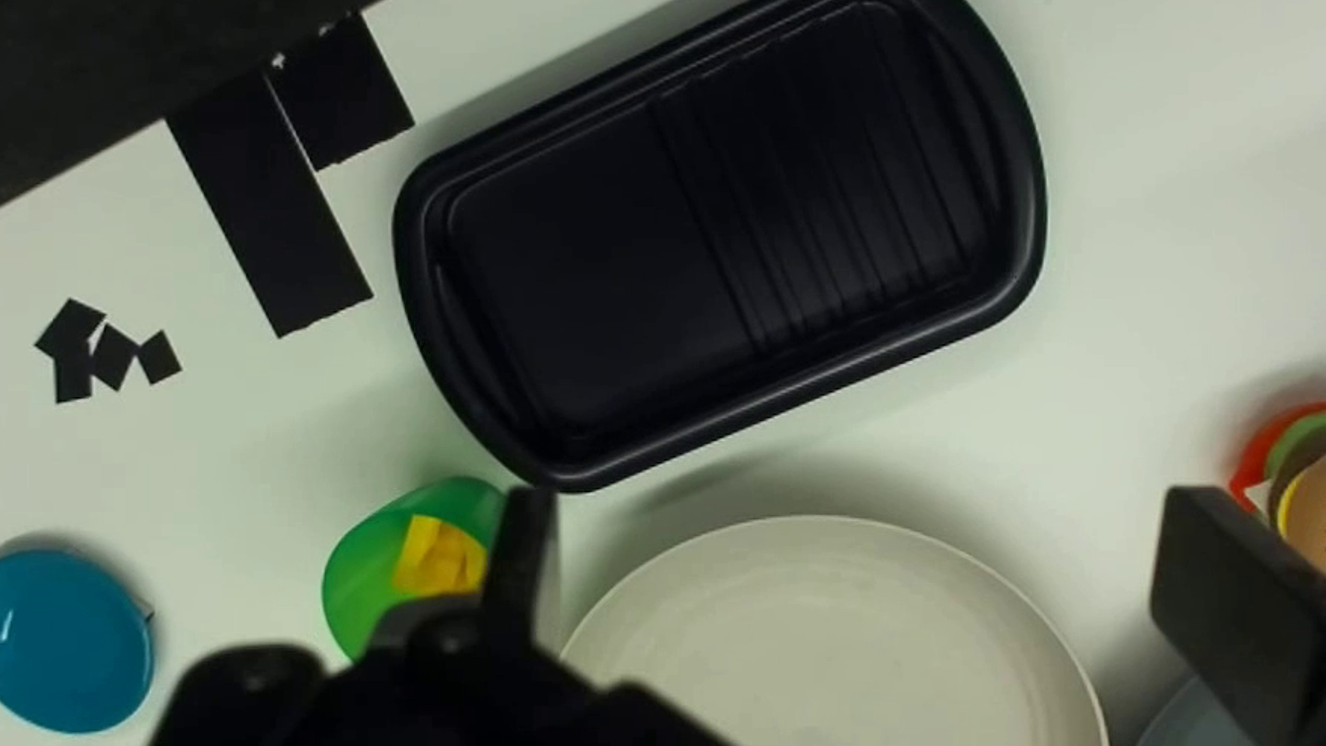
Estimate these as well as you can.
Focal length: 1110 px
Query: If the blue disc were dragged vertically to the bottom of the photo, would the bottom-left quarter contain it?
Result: Yes
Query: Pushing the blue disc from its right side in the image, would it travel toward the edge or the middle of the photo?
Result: The edge
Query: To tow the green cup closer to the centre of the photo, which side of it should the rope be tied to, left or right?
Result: Right
